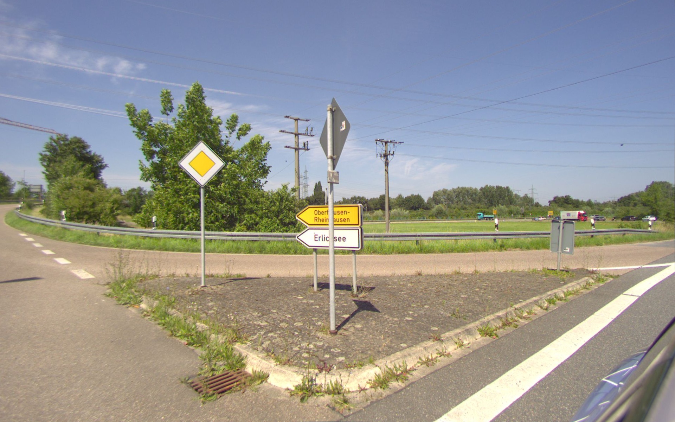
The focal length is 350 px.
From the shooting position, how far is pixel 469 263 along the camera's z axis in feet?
34.2

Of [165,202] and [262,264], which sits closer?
[262,264]

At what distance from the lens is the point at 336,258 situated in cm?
1206

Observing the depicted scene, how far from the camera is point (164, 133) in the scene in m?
18.5

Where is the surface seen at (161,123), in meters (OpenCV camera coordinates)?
(-9.02, -4.25, 18.41)

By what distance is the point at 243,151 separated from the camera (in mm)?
20204

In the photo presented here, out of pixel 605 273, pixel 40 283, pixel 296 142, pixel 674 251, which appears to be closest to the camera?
pixel 40 283

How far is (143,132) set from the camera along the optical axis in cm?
1748

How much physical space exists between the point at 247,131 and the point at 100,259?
11366mm

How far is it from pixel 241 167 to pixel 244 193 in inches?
72.0

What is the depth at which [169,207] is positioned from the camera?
17747 millimetres

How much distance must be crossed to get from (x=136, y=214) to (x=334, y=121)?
64.5 feet

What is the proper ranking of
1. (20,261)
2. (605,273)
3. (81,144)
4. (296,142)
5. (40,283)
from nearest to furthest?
(40,283) → (605,273) → (20,261) → (296,142) → (81,144)

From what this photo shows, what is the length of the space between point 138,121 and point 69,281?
39.7ft

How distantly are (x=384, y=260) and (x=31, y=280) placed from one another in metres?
9.11

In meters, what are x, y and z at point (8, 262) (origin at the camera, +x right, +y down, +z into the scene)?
(-9.41, 1.54, 10.12)

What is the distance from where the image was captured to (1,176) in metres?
78.4

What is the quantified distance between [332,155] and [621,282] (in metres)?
7.33

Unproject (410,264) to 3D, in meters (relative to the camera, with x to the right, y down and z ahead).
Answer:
(2.25, 1.63, 10.20)

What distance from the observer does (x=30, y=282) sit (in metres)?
7.38

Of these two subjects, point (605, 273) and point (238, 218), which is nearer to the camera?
point (605, 273)

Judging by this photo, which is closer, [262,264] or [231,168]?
[262,264]

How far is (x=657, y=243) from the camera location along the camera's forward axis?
1836cm
